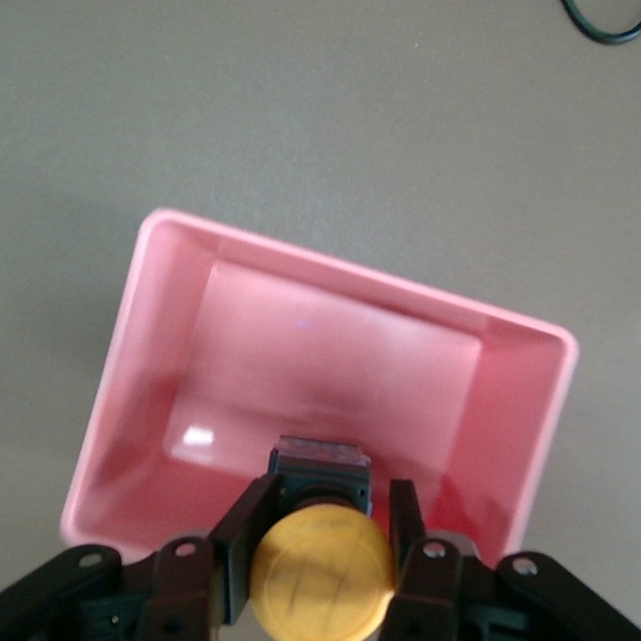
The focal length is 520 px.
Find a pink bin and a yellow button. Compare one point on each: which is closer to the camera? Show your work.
Pink bin: pixel (253, 339), depth: about 22.7 cm
Yellow button: pixel (321, 580), depth: about 12.9 cm
Depths: 12.9 < 22.7
Closer: yellow button
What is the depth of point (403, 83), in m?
0.228
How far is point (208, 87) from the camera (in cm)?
22.0
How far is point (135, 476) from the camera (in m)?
0.196
